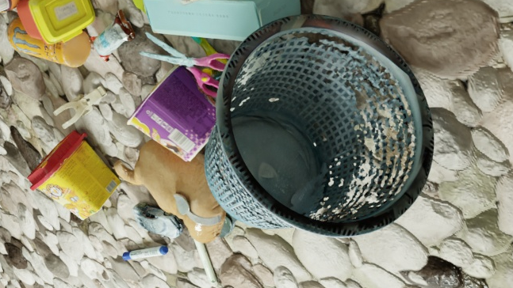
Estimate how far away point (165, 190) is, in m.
1.043
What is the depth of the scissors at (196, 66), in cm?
88.9
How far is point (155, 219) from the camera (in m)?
1.210
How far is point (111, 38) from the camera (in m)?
1.029
